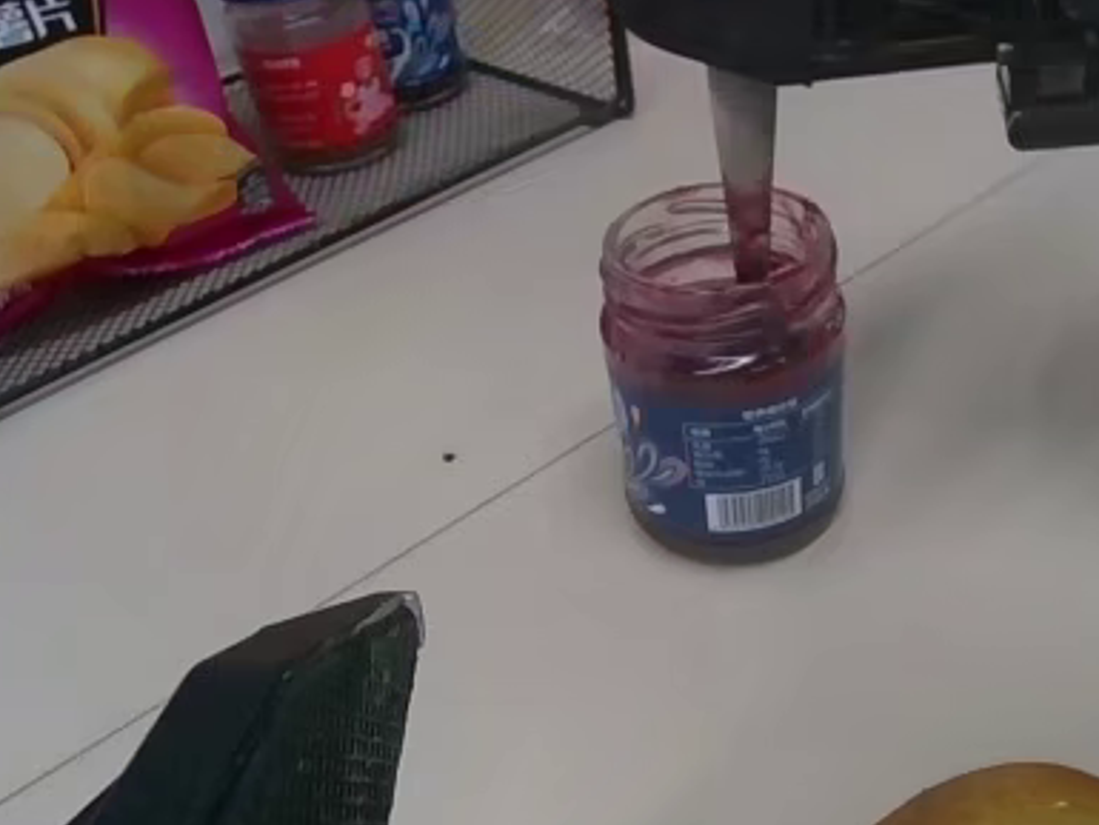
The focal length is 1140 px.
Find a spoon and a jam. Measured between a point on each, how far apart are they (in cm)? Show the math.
Spoon: pixel (743, 166), depth ≈ 25.1 cm
Jam: pixel (726, 386), depth ≈ 25.2 cm
Difference in the image plane ≈ 4.9 cm
Depth difference = 25.2 - 25.1 = 0.1 cm
Total distance = sqrt(difference in the image plane^2 + depth difference^2) = sqrt(4.9^2 + 0.1^2) = 4.9 cm
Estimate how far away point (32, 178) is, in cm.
35.3
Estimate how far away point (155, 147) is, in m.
0.376
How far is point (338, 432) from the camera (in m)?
0.348
